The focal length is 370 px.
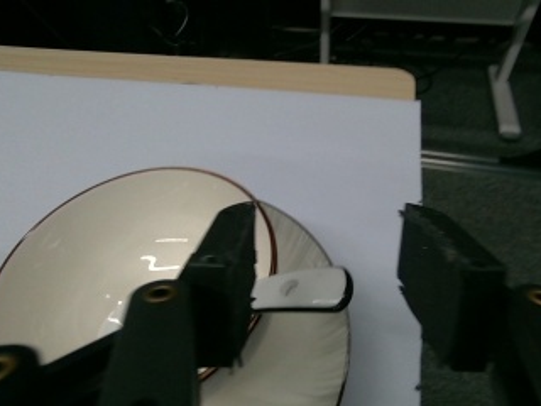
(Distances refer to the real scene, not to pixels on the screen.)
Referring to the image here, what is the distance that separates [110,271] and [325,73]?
1.065ft

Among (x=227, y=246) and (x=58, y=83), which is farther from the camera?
(x=58, y=83)

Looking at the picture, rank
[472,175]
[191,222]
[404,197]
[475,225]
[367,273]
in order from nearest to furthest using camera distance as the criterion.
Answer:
1. [191,222]
2. [367,273]
3. [404,197]
4. [475,225]
5. [472,175]

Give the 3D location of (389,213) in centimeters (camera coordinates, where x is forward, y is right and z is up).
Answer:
(24.6, 8.1, -0.8)

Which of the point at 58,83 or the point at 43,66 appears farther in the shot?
the point at 43,66

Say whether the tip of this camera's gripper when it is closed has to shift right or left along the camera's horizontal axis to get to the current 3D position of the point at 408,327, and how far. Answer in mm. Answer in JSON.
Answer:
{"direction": "right", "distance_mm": 59}

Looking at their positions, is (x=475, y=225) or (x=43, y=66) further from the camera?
(x=475, y=225)

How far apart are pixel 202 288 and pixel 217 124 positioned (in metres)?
0.274

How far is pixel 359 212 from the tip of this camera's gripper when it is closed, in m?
0.144

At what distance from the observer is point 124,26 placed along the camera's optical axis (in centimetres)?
135.8

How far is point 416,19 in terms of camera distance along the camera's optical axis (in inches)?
55.55

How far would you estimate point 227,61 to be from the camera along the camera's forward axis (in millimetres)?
449

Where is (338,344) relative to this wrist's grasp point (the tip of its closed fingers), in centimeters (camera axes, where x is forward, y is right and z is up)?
(6.2, 1.8, -5.9)

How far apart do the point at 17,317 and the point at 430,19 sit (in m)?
1.633

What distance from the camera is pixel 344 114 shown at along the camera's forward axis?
32.4 centimetres

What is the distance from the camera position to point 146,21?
4.622ft

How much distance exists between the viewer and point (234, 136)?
31.6 cm

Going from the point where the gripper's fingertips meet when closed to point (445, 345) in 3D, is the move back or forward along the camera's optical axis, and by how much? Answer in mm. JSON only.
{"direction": "back", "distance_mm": 39}

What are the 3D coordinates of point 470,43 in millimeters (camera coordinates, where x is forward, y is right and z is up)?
(1765, 997, 796)

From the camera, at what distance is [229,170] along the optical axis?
11.34 inches

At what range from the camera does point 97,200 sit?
0.182 meters

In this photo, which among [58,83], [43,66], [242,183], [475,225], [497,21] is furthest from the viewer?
[497,21]

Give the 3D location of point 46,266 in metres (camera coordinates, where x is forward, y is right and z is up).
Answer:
(0.165, -0.098, -0.028)

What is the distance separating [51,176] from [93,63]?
234 mm

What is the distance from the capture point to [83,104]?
0.373m

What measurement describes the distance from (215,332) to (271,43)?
1.609 metres

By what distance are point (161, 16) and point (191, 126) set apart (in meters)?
1.440
